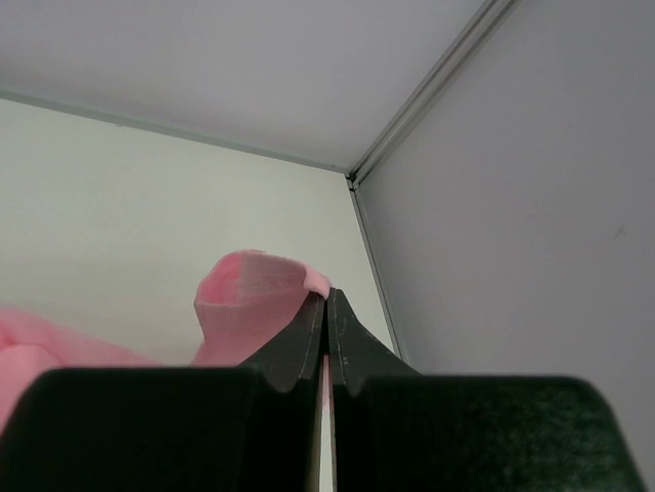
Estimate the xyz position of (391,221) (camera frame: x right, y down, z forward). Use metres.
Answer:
(0.118, -0.056, 0.754)

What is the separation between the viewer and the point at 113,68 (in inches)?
21.78

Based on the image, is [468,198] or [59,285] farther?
[468,198]

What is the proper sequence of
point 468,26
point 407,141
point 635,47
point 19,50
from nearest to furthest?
1. point 635,47
2. point 19,50
3. point 468,26
4. point 407,141

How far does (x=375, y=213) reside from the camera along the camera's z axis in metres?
0.794

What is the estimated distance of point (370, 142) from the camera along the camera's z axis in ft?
2.586

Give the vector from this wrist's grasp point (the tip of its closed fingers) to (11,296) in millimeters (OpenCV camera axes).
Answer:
(-327, 29, 260)

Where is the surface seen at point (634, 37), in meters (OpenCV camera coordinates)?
(0.338, -0.236, 0.438)

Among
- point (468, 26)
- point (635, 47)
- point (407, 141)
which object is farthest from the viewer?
point (407, 141)

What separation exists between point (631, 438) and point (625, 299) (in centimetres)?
14.0

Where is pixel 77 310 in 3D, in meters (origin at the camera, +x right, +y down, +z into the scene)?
(-0.275, 0.064, 0.433)

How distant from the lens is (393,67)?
651mm

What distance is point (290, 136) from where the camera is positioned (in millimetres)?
731

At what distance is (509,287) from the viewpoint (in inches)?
21.10

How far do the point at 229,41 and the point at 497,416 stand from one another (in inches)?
24.78

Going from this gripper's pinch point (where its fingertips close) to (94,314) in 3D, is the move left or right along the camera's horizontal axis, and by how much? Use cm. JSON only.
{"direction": "left", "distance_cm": 25.8}

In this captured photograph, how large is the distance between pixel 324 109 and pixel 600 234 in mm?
459

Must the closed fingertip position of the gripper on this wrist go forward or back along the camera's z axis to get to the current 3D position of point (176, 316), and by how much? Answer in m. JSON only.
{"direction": "forward", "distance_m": 0.333}

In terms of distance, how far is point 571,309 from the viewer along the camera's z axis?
0.466m

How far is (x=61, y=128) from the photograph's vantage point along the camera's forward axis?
0.543 meters

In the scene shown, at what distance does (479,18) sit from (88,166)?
604 mm

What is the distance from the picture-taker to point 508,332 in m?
0.531

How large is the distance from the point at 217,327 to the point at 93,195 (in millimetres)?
426

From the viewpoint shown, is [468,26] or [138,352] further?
[468,26]

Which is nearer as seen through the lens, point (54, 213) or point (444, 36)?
point (54, 213)

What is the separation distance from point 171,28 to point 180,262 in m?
0.312

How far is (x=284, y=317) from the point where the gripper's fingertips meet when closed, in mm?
29
